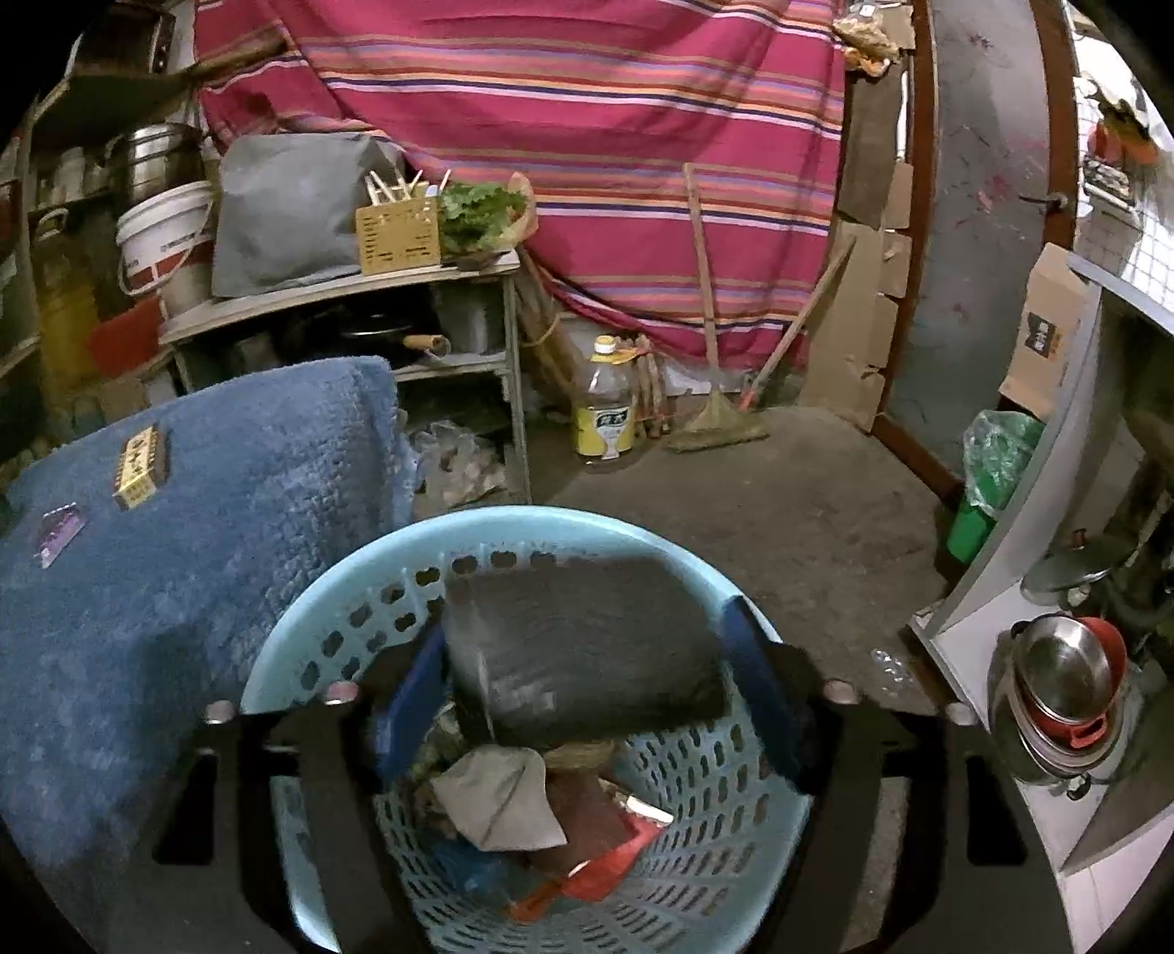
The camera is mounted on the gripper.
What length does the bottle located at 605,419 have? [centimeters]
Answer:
33.1cm
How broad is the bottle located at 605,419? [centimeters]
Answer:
12.1cm
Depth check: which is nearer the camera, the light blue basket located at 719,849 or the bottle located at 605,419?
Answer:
the light blue basket
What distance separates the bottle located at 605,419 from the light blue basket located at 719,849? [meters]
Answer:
0.968m
